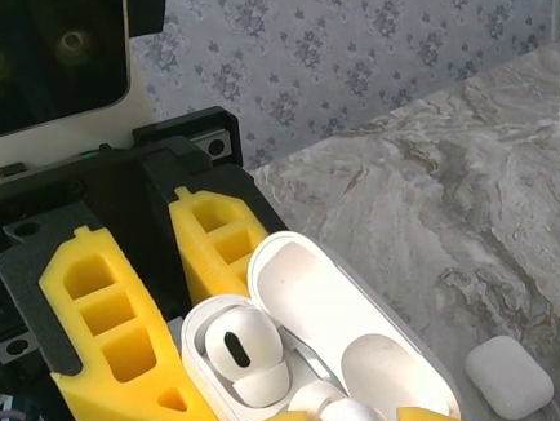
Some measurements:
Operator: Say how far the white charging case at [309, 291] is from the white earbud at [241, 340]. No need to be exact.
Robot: 2 centimeters
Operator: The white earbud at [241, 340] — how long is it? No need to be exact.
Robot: 2 centimeters
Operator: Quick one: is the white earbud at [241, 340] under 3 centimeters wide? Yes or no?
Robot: yes
